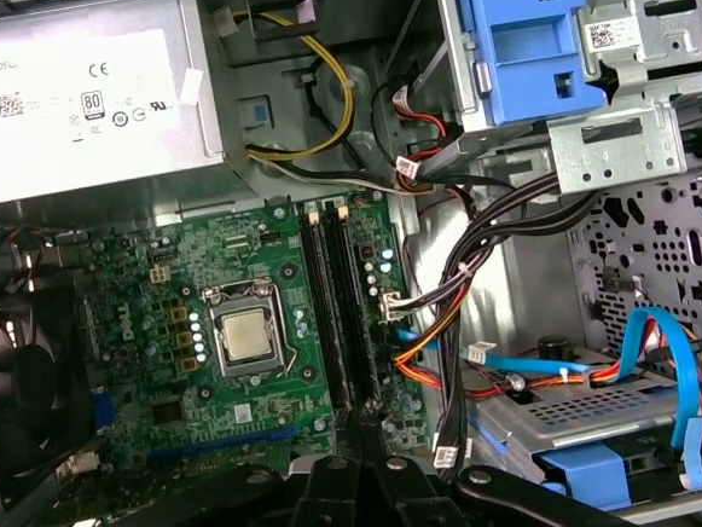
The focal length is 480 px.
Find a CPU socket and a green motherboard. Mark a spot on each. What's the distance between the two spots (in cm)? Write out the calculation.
CPU socket: pixel (245, 308), depth ~ 34.4 cm
Green motherboard: pixel (204, 336), depth ~ 34.6 cm
Difference in the image plane ~ 3.6 cm
Depth difference = 34.6 - 34.4 = 0.2 cm
Total distance = sqrt(difference in the image plane**2 + depth difference**2) = sqrt(3.6**2 + 0.2**2) = 3.6 cm
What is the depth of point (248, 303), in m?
0.34
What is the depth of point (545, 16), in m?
0.20
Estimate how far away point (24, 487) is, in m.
0.23
